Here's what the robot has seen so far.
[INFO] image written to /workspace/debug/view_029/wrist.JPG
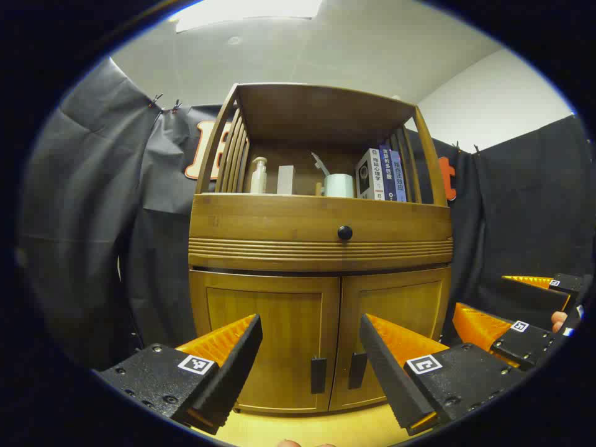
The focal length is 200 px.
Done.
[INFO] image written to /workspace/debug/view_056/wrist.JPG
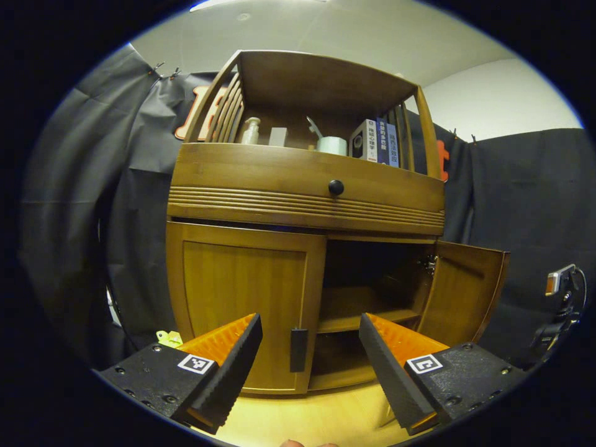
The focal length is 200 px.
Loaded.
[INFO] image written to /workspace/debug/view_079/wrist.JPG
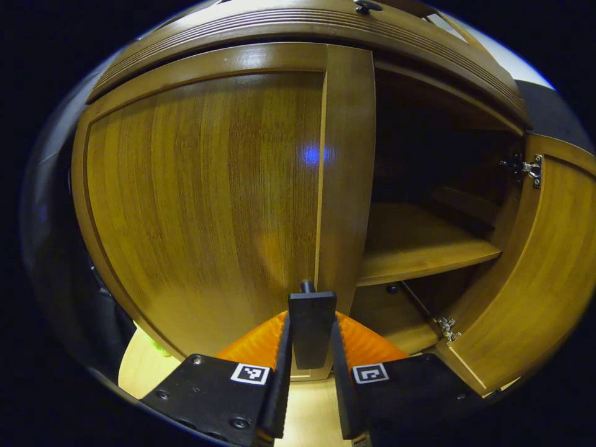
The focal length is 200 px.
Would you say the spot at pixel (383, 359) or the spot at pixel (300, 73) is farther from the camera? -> the spot at pixel (300, 73)
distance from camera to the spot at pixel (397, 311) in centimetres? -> 38.0 cm
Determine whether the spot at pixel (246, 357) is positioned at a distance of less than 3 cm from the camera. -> no
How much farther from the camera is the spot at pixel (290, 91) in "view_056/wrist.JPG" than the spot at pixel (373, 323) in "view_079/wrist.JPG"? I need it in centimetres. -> 24.2 cm
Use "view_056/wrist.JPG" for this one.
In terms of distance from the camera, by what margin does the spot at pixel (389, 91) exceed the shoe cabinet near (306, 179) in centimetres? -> 16.7 cm
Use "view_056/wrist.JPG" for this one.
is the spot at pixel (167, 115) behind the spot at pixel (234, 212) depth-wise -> yes
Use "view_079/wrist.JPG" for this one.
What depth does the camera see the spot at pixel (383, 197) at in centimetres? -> 44.3 cm
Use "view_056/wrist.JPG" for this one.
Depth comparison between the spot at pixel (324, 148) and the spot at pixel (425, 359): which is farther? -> the spot at pixel (324, 148)
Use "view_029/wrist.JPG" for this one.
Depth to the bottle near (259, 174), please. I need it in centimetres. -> 61.1 cm
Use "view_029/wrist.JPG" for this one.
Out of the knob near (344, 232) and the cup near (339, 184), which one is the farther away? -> the cup
